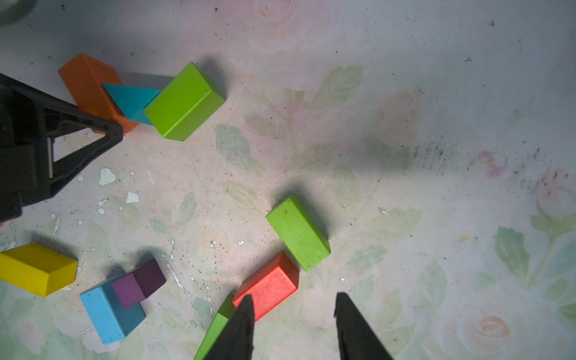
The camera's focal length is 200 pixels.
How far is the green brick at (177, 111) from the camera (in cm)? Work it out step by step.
True size ≈ 6.3 cm
Opposite edges: (158, 130), (210, 79)
Apparent size = √((210 - 158)² + (130 - 79)²) = 73 px
Distance from the camera = focal length · true size / apparent size = 200 · 6.3 / 73 = 17.3 cm
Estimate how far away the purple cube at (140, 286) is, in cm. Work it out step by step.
True size ≈ 3.0 cm
Opposite edges: (131, 270), (147, 297)
Apparent size = √((147 - 131)² + (297 - 270)²) = 31 px
Distance from the camera = focal length · true size / apparent size = 200 · 3.0 / 31 = 19.4 cm
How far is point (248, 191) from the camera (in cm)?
21.3
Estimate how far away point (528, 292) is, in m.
0.203
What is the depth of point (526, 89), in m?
0.183
